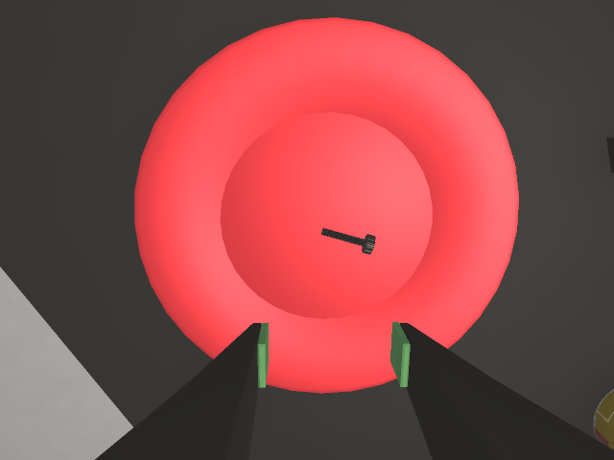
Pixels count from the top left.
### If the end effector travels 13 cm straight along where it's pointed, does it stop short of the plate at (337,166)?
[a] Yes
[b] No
a

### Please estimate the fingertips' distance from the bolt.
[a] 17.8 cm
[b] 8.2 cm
a

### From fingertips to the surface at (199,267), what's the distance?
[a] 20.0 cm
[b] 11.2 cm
a

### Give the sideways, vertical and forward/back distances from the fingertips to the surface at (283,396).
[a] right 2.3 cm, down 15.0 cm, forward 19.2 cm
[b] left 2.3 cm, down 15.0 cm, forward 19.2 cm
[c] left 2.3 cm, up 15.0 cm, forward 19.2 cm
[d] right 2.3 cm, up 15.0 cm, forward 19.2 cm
b

